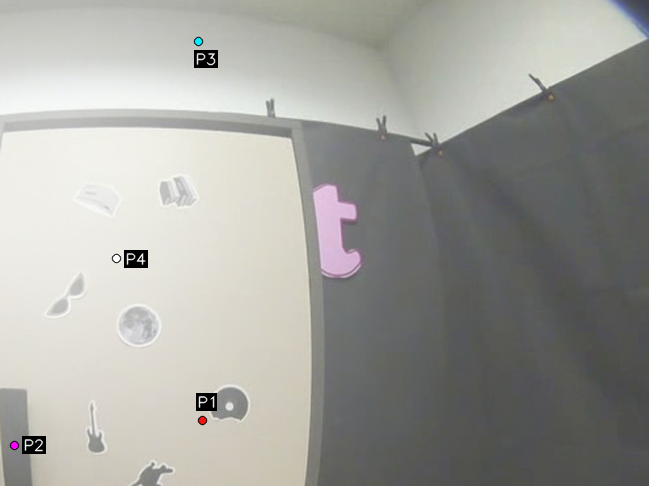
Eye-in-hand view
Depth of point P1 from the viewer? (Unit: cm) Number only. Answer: 38.1
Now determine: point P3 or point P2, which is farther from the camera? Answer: point P3
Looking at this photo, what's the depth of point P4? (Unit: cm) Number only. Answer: 39.0
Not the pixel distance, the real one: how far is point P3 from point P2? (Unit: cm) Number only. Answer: 163.2
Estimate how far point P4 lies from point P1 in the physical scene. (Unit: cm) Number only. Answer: 21.0
